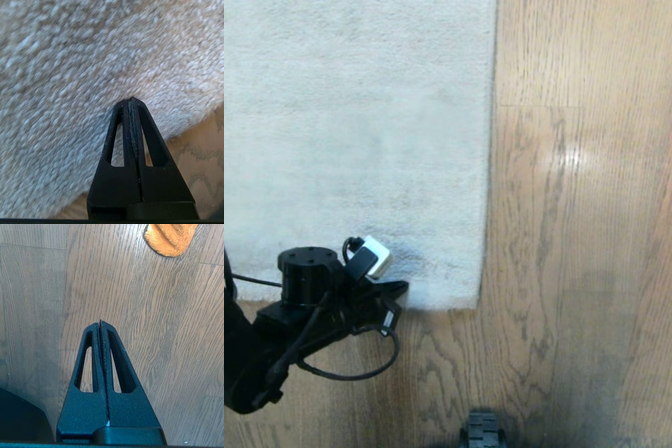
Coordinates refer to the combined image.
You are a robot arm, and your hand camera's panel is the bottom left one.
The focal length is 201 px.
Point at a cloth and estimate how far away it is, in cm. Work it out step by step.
Position in the image: (169, 238)
Opposite edges: (145, 240), (191, 240)
Size in the image = 191 - 145 = 46 px
Physical size ~ 7.3 cm
Distance from the camera = focal length * physical size / size in the image = 201 * 7.3 / 46 = 31.9 cm
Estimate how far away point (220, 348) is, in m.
0.46
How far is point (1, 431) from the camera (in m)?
0.35
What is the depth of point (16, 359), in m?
0.49
